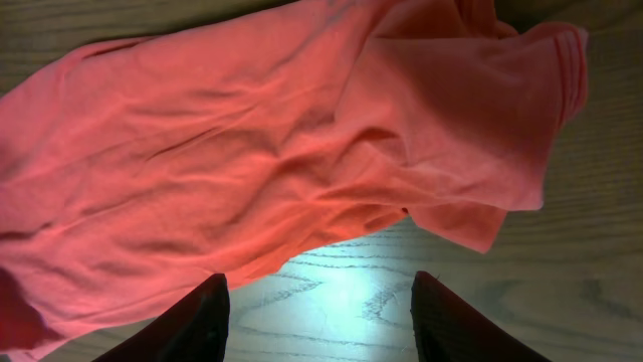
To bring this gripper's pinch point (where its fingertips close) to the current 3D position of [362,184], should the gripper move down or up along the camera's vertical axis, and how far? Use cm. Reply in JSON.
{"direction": "up", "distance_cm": 3.1}

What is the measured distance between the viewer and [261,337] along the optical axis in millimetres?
322

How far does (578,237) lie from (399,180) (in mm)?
149

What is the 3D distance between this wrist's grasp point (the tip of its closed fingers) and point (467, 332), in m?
0.04

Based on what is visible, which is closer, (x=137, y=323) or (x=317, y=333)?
(x=317, y=333)

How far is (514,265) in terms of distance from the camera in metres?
0.26

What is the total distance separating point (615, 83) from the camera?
22.1 cm

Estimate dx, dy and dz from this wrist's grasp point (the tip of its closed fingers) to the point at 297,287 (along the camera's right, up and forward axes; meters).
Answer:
(-0.019, -0.065, 0.207)

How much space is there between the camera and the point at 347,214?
0.860 feet

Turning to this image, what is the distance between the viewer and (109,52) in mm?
275

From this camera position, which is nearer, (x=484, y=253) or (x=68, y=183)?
(x=484, y=253)

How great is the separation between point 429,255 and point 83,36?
1.154ft

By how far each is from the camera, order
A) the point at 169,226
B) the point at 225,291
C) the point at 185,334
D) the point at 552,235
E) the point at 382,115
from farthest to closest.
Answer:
the point at 169,226
the point at 552,235
the point at 382,115
the point at 225,291
the point at 185,334

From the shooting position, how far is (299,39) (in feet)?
0.79

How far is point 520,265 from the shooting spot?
0.26m

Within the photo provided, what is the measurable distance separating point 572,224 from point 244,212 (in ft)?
0.85

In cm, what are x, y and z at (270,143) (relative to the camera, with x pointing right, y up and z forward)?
(-3.9, 2.9, 26.5)

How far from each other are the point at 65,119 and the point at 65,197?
78 mm

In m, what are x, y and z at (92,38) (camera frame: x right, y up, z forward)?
(-0.196, 0.122, 0.280)

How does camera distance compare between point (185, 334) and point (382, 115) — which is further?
point (382, 115)

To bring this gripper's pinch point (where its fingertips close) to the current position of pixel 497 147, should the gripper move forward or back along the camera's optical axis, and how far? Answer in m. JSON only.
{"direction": "forward", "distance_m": 0.092}

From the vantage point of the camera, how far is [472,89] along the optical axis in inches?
7.45

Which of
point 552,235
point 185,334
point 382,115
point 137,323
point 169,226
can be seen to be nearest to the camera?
point 185,334

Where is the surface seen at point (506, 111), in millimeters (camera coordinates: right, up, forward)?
(109, 39, 187)

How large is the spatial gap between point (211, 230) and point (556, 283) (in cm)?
29.0

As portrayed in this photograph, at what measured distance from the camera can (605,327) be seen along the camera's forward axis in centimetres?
26.0

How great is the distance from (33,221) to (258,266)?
243 mm
